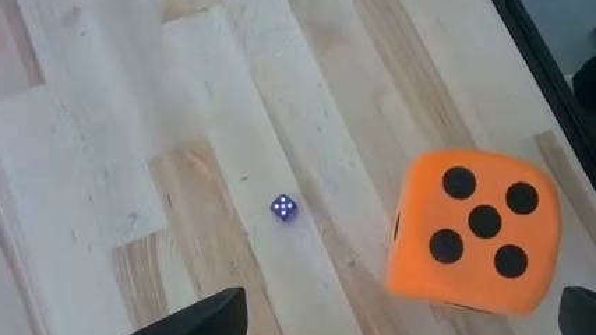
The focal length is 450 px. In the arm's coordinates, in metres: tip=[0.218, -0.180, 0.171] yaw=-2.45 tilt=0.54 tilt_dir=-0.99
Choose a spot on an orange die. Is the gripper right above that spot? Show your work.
Orange die: pixel (478, 219)
Going straight down, the gripper lands at: (363, 308)
Gap right in the image ≈ 0.052 m
Gap up in the image ≈ 0.043 m
Image right, in the arm's axes = (cos(yaw), sin(yaw)) = (cos(-2.45), sin(-2.45)) = (-0.770, -0.638)
Image up, in the arm's axes = (-sin(yaw), cos(yaw)) = (0.638, -0.770)
Move = gap right × image right + gap up × image up = 0.052 × (-0.770, -0.638) + 0.043 × (0.638, -0.770) = (-0.013, -0.066) m
Goal = tip + move = (0.218, -0.180) + (-0.013, -0.066) = (0.205, -0.246) m
Distance to move = √((-0.013)² + (-0.066)²) = 0.067 m
Lined up (within 0.02 m)? 0.067 ≥ 0.02, so no
